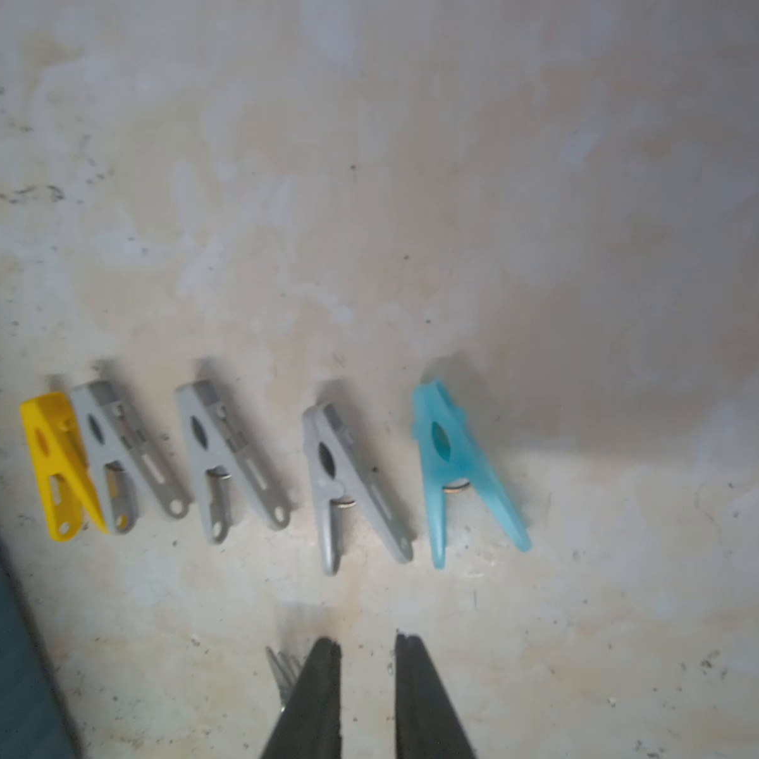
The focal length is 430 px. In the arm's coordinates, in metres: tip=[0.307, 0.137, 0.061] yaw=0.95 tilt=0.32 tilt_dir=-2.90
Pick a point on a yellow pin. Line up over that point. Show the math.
Yellow pin: pixel (51, 428)
Spot straight below the gripper: (406, 528)
Error right in the image ≈ -0.130 m
Error up in the image ≈ 0.022 m
Image right, in the arm's axes = (cos(yaw), sin(yaw)) = (cos(0.95), sin(0.95)) = (0.582, 0.813)
Image up, in the arm's axes = (-sin(yaw), cos(yaw)) = (-0.813, 0.582)
Move = error right × image right + error up × image up = -0.130 × (0.582, 0.813) + 0.022 × (-0.813, 0.582) = (-0.094, -0.093) m
Target = tip + move = (0.307, 0.137) + (-0.094, -0.093) = (0.213, 0.044) m
Distance to move = √((-0.094)² + (-0.093)²) = 0.132 m
Lined up already (within 0.02 m)? 0.132 ≥ 0.02, so no
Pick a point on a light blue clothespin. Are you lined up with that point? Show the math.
Light blue clothespin: pixel (451, 460)
Spot straight below the gripper: (406, 528)
Error right in the image ≈ 0.013 m
Error up in the image ≈ 0.025 m
Image right, in the arm's axes = (cos(yaw), sin(yaw)) = (cos(0.95), sin(0.95)) = (0.582, 0.813)
Image up, in the arm's axes = (-sin(yaw), cos(yaw)) = (-0.813, 0.582)
Move = error right × image right + error up × image up = 0.013 × (0.582, 0.813) + 0.025 × (-0.813, 0.582) = (-0.013, 0.025) m
Target = tip + move = (0.307, 0.137) + (-0.013, 0.025) = (0.294, 0.162) m
Distance to move = √((-0.013)² + 0.025²) = 0.028 m
Lined up (within 0.02 m)? 0.028 ≥ 0.02, so no
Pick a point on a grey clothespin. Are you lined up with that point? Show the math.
Grey clothespin: pixel (342, 478)
Spot straight below the gripper: (406, 528)
Error right in the image ≈ -0.020 m
Error up in the image ≈ 0.015 m
Image right, in the arm's axes = (cos(yaw), sin(yaw)) = (cos(0.95), sin(0.95)) = (0.582, 0.813)
Image up, in the arm's axes = (-sin(yaw), cos(yaw)) = (-0.813, 0.582)
Move = error right × image right + error up × image up = -0.020 × (0.582, 0.813) + 0.015 × (-0.813, 0.582) = (-0.024, -0.008) m
Target = tip + move = (0.307, 0.137) + (-0.024, -0.008) = (0.283, 0.129) m
Distance to move = √((-0.024)² + (-0.008)²) = 0.025 m
Lined up (within 0.02 m)? 0.025 ≥ 0.02, so no
